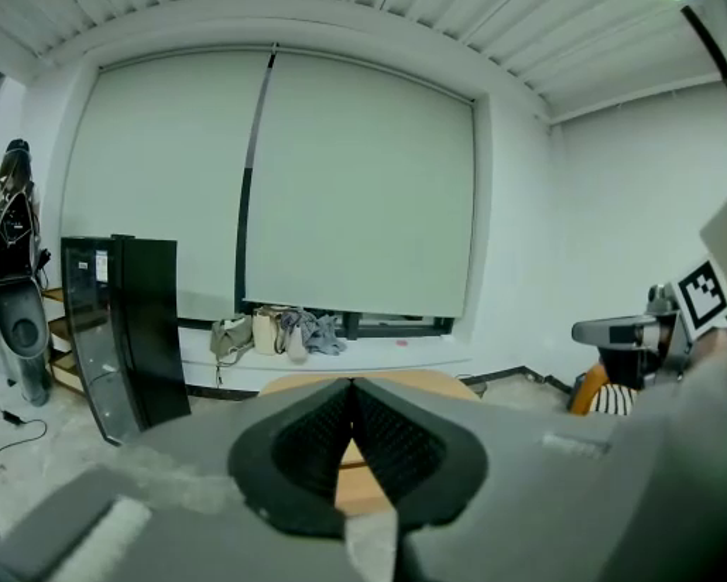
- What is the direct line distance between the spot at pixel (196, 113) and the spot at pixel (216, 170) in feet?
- approx. 1.6ft
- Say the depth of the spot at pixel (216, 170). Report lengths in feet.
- approx. 3.4ft
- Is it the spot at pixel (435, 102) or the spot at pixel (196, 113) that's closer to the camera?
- the spot at pixel (196, 113)
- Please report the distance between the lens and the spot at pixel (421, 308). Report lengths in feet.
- approx. 5.3ft
